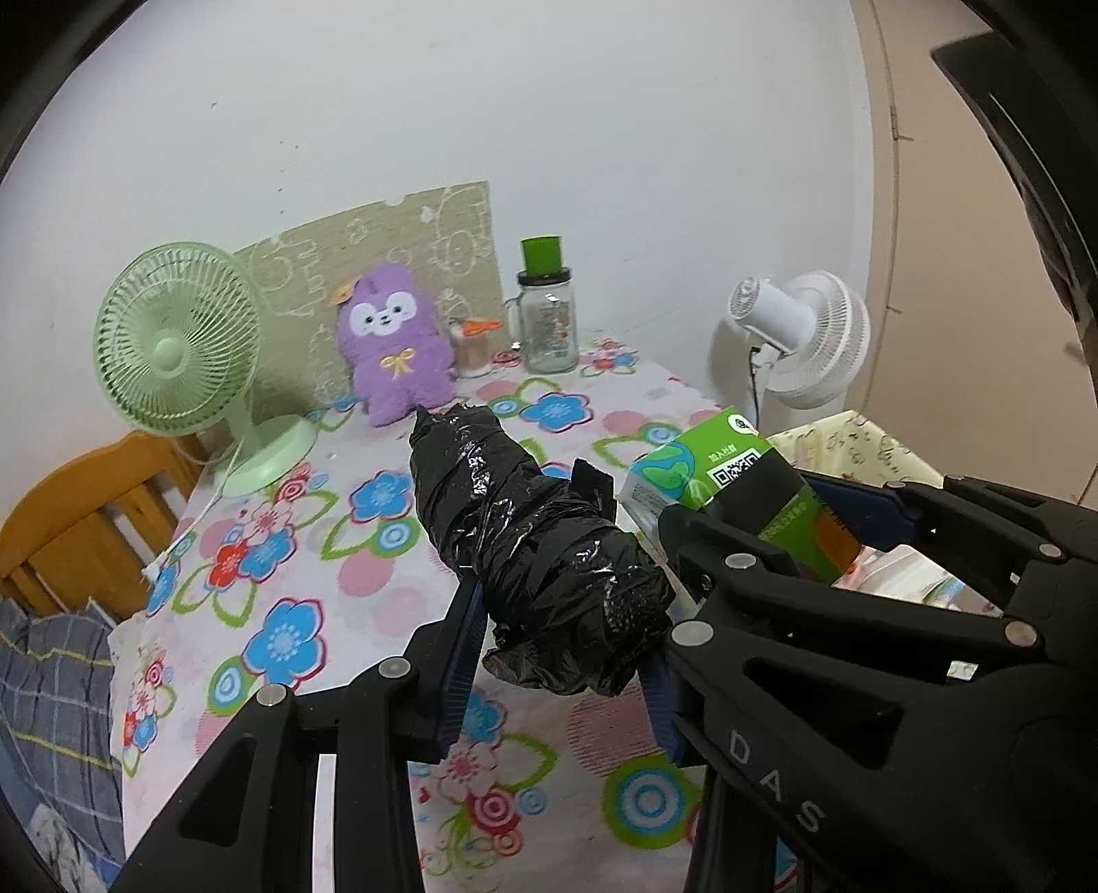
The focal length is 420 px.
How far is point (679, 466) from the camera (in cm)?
12.7
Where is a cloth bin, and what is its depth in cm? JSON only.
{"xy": [858, 447], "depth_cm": 26.5}
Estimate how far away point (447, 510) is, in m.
0.123
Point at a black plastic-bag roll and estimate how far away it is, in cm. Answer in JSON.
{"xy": [529, 543], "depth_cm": 10.4}
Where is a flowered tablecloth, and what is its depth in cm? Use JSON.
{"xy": [289, 591], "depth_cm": 30.6}
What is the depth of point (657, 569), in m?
0.092
